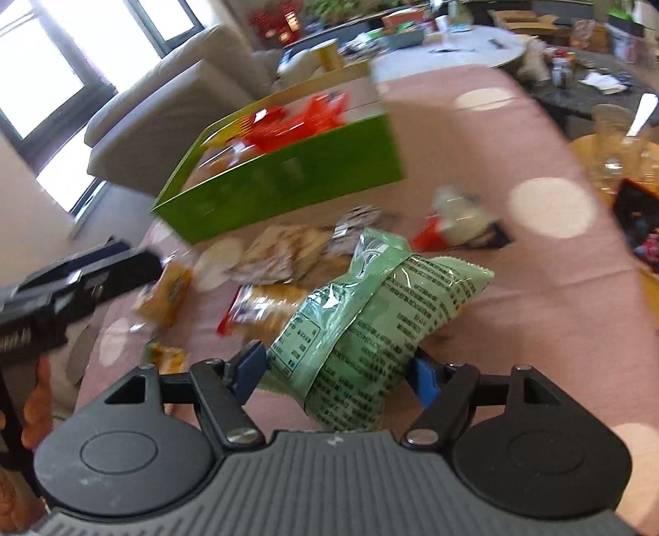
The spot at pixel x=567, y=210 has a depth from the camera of 17.2 cm.
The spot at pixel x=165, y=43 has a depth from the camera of 130.9 cm.
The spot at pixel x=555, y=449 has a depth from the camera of 4.3 cm.
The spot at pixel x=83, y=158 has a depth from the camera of 94.3 cm.
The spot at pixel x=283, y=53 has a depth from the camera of 76.4 cm.
